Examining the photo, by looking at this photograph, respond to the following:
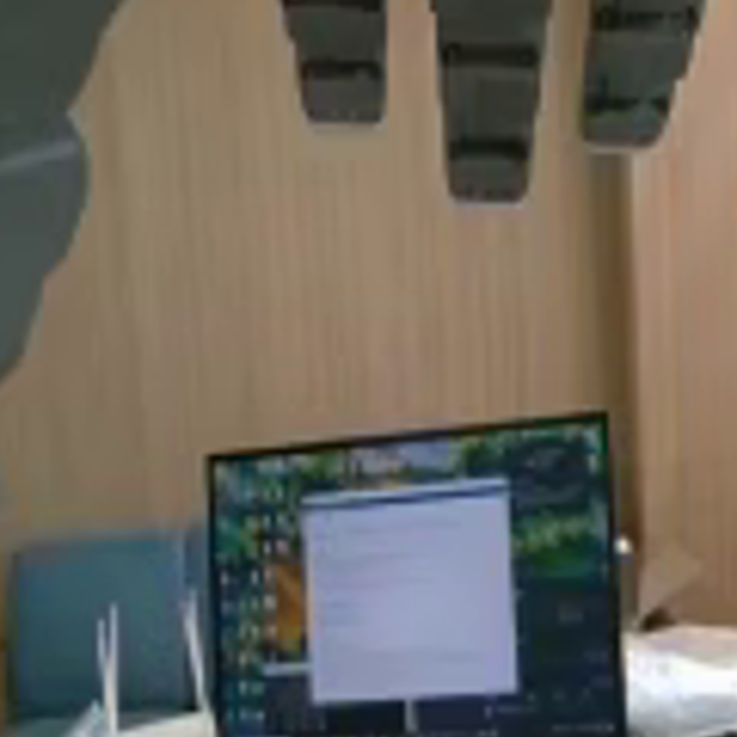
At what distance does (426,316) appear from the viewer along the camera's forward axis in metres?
2.776

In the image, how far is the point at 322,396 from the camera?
2.809 m

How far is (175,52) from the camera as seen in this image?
112.29 inches

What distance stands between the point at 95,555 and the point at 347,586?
1729 millimetres

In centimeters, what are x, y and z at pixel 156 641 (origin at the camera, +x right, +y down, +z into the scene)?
(-62.3, 61.2, 251.3)

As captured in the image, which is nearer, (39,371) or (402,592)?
(402,592)

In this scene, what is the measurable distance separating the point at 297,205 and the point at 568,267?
2.930 feet

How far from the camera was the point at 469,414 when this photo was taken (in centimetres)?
275.9

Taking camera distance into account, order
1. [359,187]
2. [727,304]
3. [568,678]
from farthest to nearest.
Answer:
[359,187] → [727,304] → [568,678]

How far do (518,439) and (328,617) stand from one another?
1.006 ft

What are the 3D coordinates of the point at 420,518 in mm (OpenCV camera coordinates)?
(69, 148, 1089)

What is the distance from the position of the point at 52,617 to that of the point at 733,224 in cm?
226.1

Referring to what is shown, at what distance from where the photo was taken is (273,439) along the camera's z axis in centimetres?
282.3

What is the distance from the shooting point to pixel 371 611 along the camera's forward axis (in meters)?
1.094

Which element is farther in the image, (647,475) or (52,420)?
(52,420)

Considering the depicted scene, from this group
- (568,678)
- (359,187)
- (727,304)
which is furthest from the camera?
(359,187)

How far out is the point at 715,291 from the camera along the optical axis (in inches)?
98.39

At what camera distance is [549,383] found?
2.729 meters

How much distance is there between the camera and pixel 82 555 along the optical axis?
263.3cm

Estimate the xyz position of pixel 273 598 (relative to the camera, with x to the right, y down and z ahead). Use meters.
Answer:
(-0.126, 0.233, 1.129)

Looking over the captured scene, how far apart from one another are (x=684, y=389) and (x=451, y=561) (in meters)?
1.683

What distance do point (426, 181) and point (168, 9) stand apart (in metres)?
0.933
